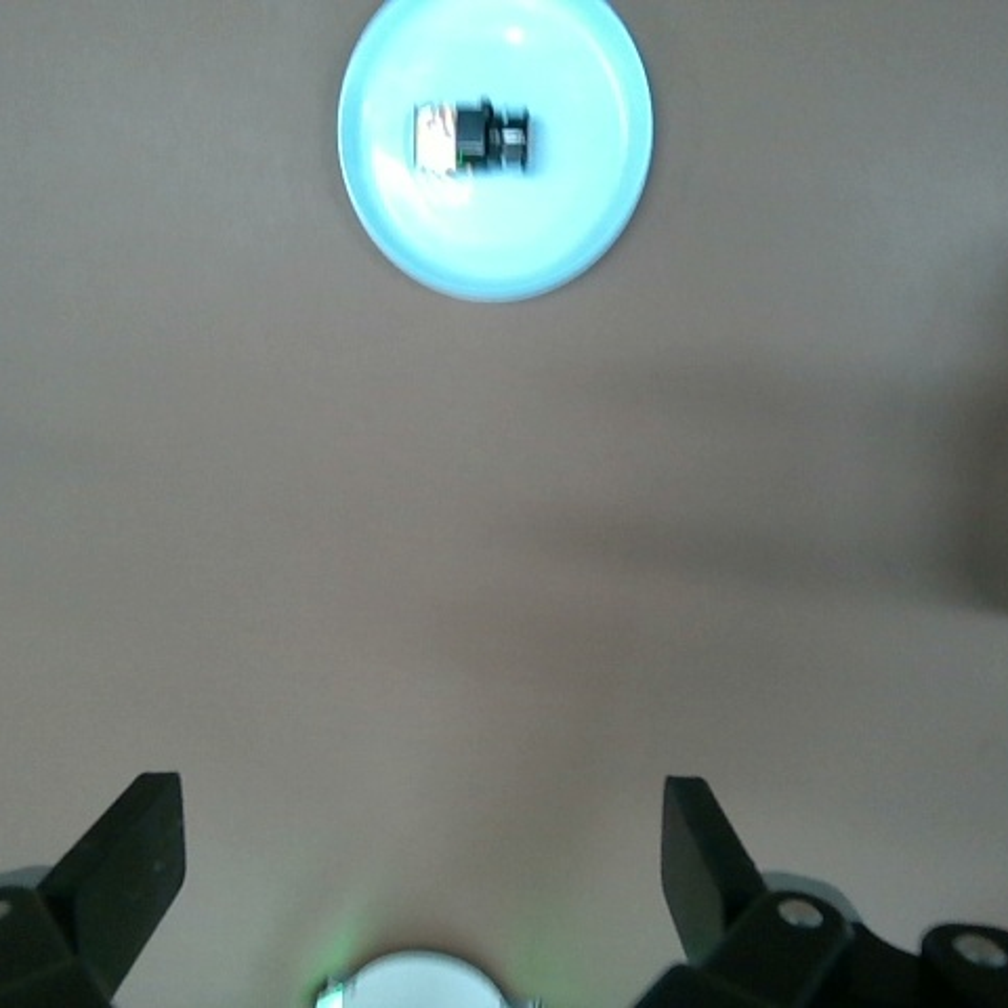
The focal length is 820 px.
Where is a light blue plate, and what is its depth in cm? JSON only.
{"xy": [490, 236], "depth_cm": 50.2}
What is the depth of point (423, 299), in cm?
52.3
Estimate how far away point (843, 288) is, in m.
0.51
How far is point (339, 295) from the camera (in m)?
0.53
